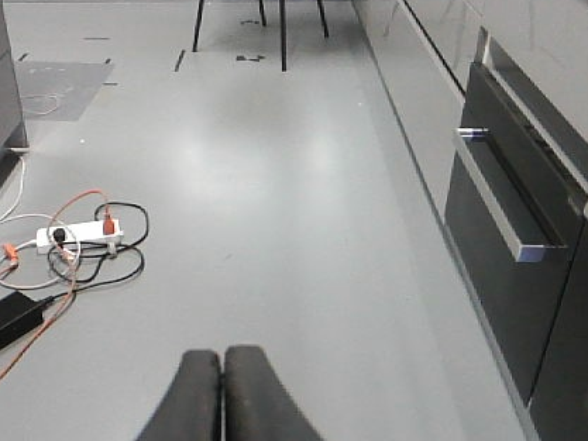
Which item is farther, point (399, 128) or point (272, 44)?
point (272, 44)

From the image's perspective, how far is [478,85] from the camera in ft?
4.805

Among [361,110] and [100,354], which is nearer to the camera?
[100,354]

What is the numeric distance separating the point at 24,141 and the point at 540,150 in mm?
1656

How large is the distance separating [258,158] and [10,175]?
2.547ft

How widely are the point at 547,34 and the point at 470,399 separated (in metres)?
0.683

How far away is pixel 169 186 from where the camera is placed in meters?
2.058

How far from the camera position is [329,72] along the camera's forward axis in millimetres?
2897

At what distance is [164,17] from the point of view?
11.640 feet

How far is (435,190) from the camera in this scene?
187.1 centimetres

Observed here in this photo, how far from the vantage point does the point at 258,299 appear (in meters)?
1.612

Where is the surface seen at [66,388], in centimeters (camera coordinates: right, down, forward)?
(-44.6, 33.1, 134.0)

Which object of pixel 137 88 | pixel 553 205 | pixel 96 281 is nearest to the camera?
pixel 553 205

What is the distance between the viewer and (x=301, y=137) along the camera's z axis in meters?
2.370

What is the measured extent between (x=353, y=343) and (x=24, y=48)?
2.358 meters

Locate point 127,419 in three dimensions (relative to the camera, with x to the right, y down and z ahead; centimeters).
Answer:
(-31.0, 37.2, 128.2)

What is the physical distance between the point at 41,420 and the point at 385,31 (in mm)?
1938

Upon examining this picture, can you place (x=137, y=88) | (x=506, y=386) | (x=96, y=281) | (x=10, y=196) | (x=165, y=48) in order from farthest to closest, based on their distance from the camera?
(x=165, y=48) > (x=137, y=88) > (x=10, y=196) > (x=96, y=281) > (x=506, y=386)

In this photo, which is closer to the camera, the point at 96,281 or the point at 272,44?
the point at 96,281

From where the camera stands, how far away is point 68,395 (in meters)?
1.325

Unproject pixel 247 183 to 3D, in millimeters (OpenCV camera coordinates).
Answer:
(-139, -110, 2083)

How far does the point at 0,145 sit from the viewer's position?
201.3cm

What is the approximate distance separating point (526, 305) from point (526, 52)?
0.424 meters
